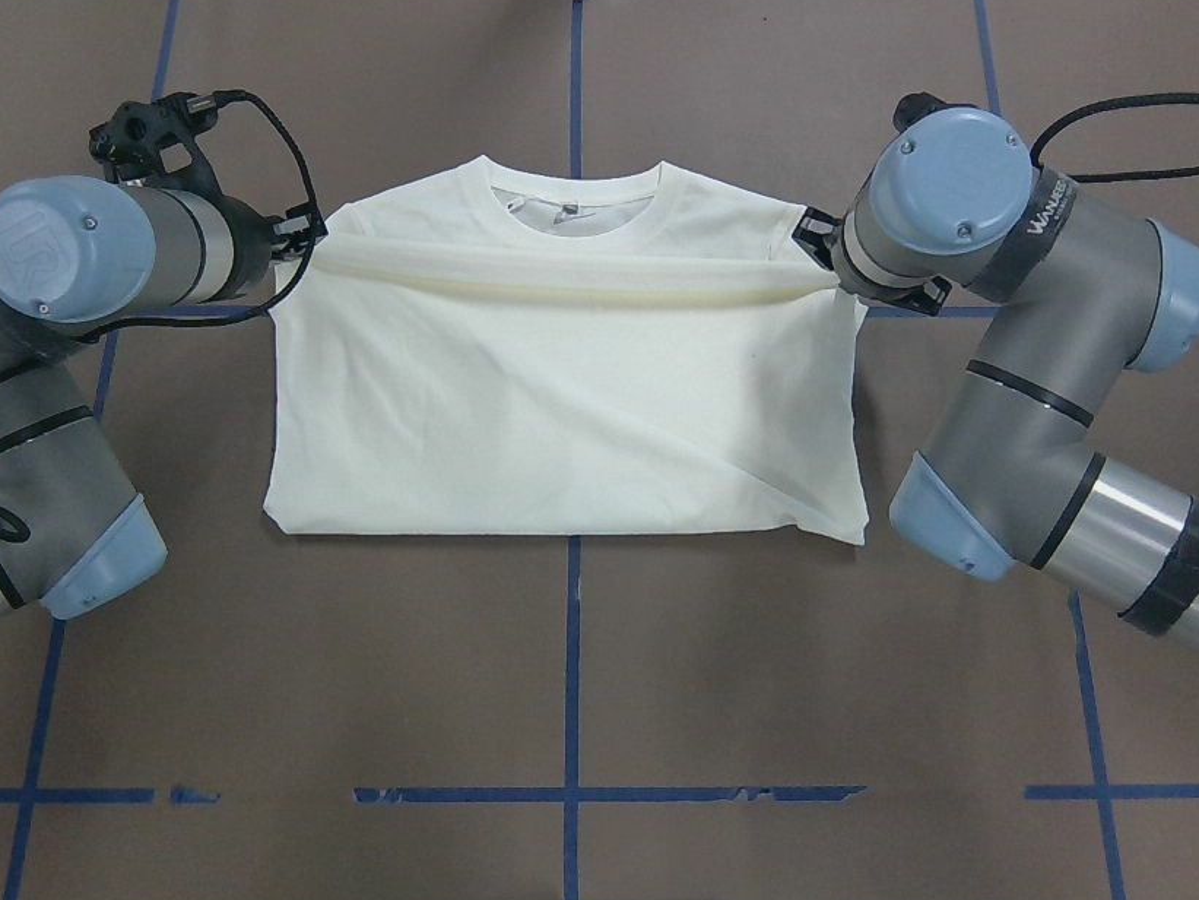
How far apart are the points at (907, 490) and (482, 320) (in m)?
0.42
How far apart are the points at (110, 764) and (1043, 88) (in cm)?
100.8
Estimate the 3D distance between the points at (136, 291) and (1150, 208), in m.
0.86
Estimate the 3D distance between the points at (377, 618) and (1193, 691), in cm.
63.7
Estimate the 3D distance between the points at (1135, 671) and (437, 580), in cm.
55.1
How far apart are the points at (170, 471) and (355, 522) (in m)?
0.17
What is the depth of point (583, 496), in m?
0.82
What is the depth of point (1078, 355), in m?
0.55
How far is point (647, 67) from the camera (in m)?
0.99
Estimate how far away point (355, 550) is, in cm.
82.3
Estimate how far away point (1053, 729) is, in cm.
77.9
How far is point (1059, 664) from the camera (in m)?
0.79
